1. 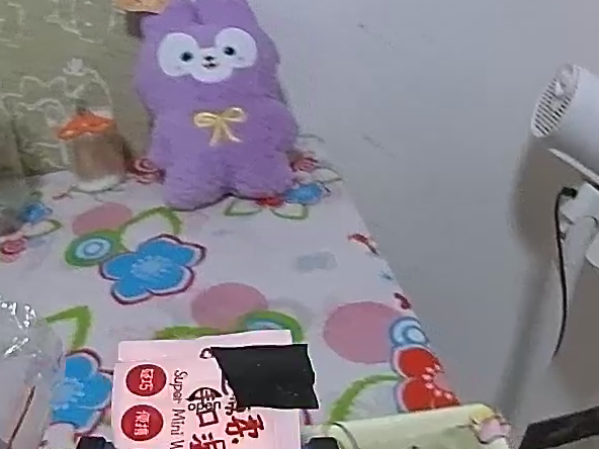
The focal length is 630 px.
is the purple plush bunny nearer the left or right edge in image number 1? Left.
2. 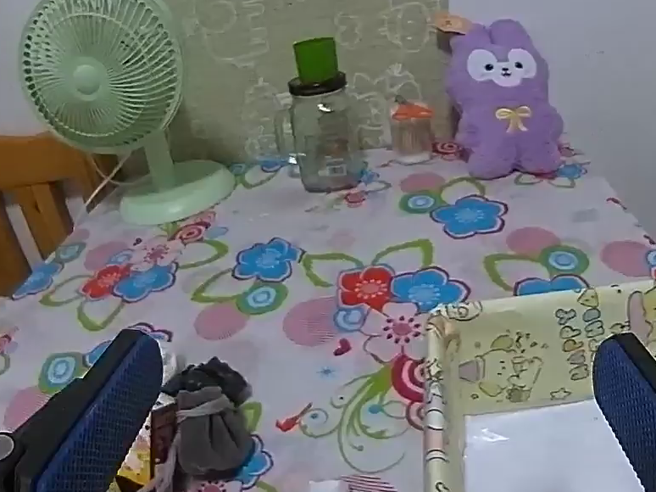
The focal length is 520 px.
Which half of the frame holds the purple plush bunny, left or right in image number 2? Right.
